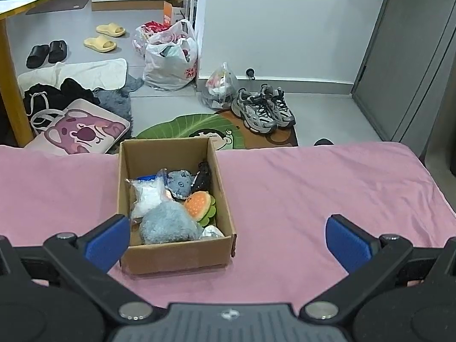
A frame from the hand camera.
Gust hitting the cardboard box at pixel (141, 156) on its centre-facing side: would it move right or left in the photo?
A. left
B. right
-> A.
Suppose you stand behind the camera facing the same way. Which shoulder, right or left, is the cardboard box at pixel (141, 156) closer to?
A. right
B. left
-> B.
